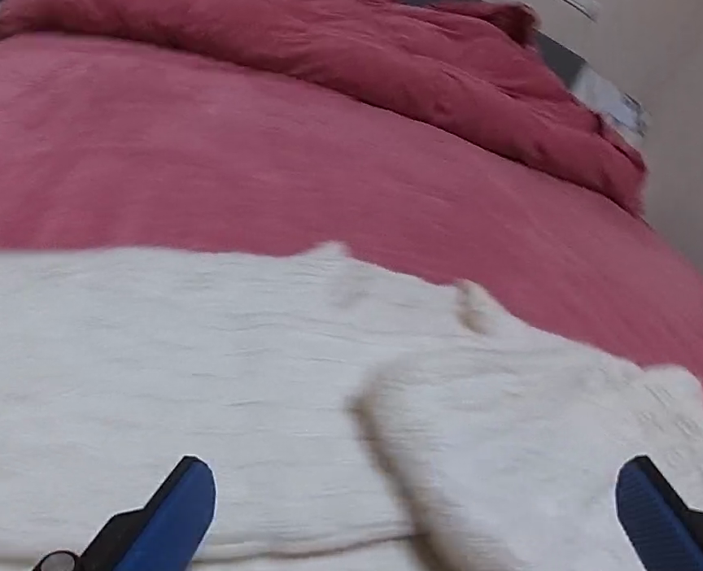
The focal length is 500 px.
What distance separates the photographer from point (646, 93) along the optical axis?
1.99m

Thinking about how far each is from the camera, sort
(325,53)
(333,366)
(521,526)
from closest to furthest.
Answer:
(521,526) < (333,366) < (325,53)

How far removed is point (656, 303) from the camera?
60.7cm

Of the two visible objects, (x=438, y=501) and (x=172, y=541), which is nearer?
(x=172, y=541)

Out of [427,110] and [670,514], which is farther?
[427,110]

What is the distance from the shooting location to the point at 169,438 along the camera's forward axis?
6.84 inches

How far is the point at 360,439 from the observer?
205 mm

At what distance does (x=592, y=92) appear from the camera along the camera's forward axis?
1866 millimetres

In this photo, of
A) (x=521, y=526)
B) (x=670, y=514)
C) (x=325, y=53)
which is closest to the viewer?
(x=670, y=514)

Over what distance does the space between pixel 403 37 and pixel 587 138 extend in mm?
560

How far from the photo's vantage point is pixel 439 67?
1.04 meters

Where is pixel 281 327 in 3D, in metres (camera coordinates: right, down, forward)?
(-0.035, 0.020, 0.247)

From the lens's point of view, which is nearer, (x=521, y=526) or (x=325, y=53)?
(x=521, y=526)

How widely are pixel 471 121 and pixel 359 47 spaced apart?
0.968 ft

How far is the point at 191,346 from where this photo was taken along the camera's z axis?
0.21 m

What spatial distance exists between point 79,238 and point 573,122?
1.32 meters

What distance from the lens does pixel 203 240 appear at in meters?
0.32

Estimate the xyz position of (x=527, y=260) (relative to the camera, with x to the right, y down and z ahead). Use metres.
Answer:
(0.191, -0.029, 0.522)

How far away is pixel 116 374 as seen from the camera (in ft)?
0.61

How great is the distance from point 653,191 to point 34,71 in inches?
88.36

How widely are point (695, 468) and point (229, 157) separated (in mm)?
454

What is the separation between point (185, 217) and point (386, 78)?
2.448 feet

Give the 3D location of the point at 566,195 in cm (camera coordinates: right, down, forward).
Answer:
(45.5, -20.0, 99.2)
